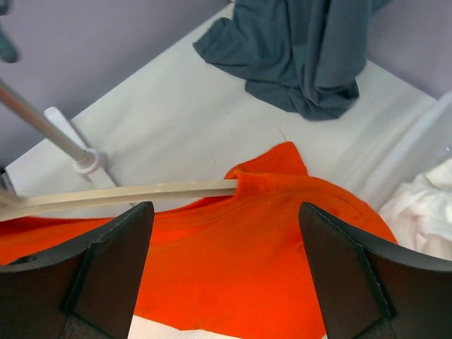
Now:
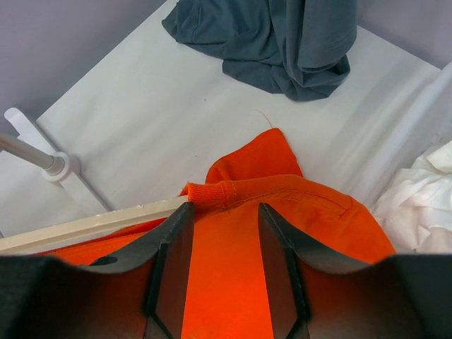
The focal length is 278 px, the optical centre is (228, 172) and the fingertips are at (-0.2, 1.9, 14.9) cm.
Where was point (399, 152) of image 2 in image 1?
[398, 168]
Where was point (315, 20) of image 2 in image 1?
[332, 47]
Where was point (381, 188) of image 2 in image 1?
[383, 199]
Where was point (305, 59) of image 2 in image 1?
[321, 79]
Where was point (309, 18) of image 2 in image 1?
[327, 46]
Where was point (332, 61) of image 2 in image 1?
[345, 82]
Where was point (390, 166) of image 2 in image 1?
[391, 180]
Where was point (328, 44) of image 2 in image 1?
[342, 67]
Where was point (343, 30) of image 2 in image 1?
[355, 57]
